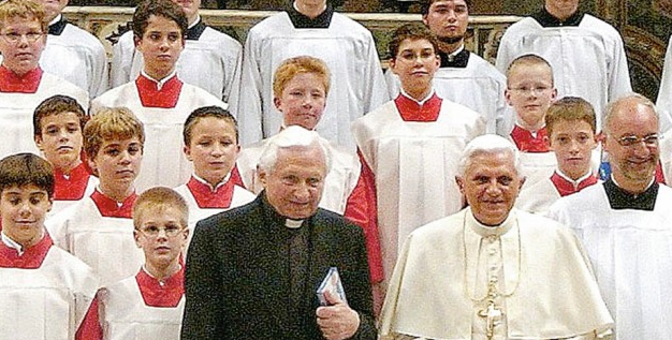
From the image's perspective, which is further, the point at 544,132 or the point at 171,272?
the point at 544,132

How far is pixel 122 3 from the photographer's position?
9359mm

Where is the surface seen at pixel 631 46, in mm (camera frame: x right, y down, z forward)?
(2045, -855, 11120)

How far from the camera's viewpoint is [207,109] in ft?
19.8

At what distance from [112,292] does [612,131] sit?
178 centimetres

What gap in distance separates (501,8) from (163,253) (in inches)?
233

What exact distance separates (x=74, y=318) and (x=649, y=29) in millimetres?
6497

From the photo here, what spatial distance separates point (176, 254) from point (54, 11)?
2.56 meters

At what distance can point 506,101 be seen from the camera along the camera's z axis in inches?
300

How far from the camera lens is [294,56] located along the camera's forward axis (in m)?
7.08

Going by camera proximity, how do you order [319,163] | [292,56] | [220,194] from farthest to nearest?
1. [292,56]
2. [220,194]
3. [319,163]

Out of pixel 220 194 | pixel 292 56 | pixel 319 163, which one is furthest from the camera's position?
pixel 292 56

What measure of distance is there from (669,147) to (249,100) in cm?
194

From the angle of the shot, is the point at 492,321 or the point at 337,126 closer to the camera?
the point at 492,321

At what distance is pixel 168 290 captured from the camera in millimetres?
5528

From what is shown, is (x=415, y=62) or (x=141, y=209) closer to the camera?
(x=141, y=209)

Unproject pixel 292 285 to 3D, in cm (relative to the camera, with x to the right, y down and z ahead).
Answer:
(-13, 35, 484)

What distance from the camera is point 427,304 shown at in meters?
5.07

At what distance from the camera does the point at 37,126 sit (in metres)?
6.22

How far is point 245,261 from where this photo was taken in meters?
4.86

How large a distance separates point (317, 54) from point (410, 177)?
1089 millimetres

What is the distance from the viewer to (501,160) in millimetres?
4977

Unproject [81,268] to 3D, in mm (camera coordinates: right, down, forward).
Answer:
(-875, 340, 5609)
